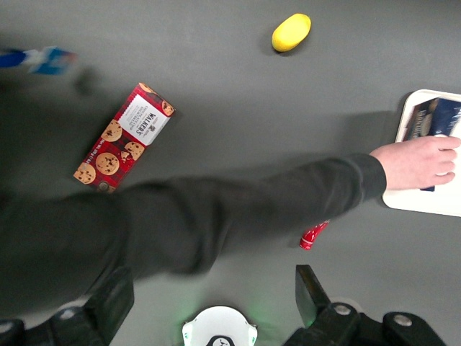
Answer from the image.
quick q: the lemon located at 293,30 or the red cookie box located at 140,120, which is smaller in real life?
(1) the red cookie box (2) the lemon
2
Determine whether the red cookie box located at 140,120 must move left or right to become horizontally centred in the image.
(1) left (2) right
2
Given that the lemon located at 293,30 won't move, must the red cookie box located at 140,120 go left or right to reach it?
(1) left (2) right
2
The direction from the red cookie box located at 140,120 to the lemon located at 293,30 in the image: down or up?
(1) down (2) up
2
